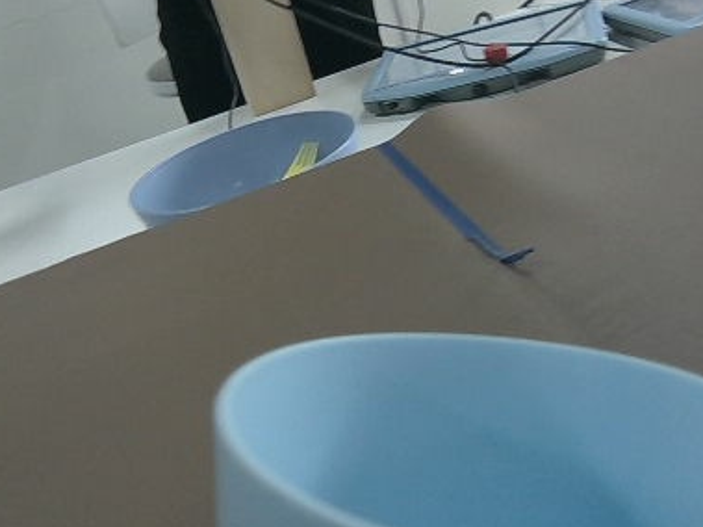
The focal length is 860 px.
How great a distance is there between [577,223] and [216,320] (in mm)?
218

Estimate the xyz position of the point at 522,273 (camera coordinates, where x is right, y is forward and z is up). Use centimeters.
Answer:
(8.7, 43.7, -0.5)

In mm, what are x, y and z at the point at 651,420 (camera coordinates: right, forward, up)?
(56, 160, -29)

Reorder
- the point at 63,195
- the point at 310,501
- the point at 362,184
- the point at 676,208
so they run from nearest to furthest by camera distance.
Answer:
the point at 310,501, the point at 676,208, the point at 362,184, the point at 63,195

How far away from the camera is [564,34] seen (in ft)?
3.240

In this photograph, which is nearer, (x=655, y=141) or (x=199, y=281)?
(x=655, y=141)

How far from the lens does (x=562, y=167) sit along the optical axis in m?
0.525

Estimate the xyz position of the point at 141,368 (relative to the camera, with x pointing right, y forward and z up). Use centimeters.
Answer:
(-11.9, 50.3, -5.9)

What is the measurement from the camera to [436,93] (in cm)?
95.1

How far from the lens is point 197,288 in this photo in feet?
1.869

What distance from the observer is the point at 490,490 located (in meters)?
0.168

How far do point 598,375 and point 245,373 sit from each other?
0.067 meters

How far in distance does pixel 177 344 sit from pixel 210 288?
6.0cm

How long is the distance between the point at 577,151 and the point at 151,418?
300mm

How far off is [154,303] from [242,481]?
1.535 feet

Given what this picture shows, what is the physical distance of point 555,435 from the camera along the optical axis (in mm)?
167

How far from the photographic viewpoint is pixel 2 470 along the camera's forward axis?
460mm

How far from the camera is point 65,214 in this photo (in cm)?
105.2

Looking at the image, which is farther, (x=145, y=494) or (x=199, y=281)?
(x=199, y=281)

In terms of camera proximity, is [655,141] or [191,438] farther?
[655,141]

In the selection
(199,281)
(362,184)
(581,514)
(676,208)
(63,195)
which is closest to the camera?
(581,514)

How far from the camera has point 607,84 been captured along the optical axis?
2.023 ft

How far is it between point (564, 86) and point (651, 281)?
0.968 ft
